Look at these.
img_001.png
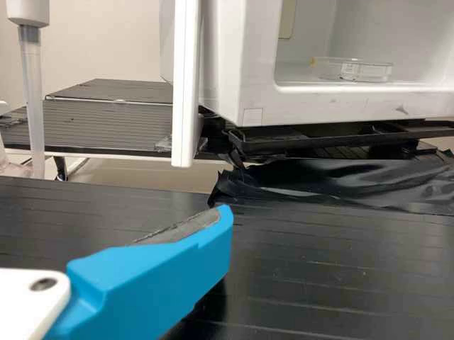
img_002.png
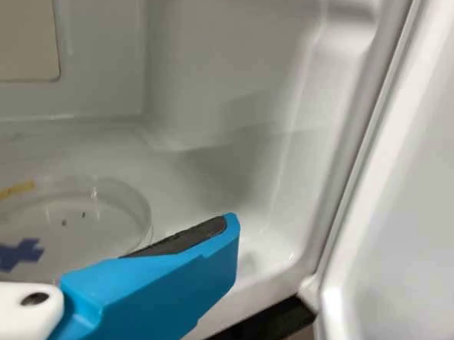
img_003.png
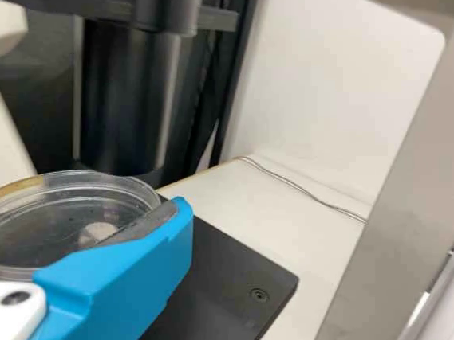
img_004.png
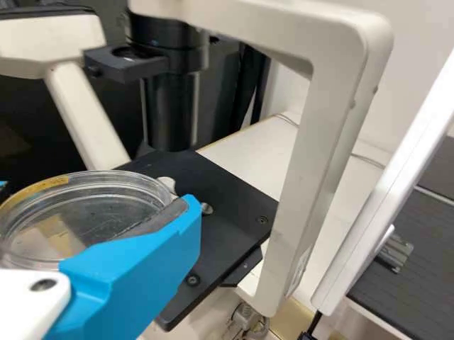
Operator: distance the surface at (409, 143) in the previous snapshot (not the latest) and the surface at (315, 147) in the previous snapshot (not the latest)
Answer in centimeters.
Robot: 77.2 centimetres
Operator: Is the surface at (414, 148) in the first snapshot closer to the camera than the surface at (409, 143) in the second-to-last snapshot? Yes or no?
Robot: no
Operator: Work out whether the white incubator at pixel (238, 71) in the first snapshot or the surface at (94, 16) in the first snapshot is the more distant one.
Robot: the surface at (94, 16) in the first snapshot
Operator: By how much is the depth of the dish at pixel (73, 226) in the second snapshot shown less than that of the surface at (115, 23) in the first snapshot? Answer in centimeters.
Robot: 65.1 centimetres
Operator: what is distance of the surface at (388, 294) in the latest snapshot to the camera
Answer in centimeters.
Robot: 31.7 centimetres
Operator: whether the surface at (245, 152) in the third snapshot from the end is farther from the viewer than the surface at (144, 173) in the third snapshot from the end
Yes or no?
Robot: no
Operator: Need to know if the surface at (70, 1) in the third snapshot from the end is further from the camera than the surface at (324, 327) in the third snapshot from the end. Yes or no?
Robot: yes
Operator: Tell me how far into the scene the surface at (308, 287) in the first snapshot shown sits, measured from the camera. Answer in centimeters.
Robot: 17.2 centimetres
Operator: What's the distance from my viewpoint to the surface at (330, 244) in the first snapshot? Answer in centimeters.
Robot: 21.0 centimetres
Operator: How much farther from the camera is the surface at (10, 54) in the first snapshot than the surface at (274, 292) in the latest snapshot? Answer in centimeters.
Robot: 66.4 centimetres
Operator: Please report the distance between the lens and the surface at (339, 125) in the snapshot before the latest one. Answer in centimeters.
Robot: 82.4 centimetres
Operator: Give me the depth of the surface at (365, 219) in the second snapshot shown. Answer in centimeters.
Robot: 16.9 centimetres
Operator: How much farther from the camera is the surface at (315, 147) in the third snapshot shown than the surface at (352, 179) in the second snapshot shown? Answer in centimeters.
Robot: 69.6 centimetres
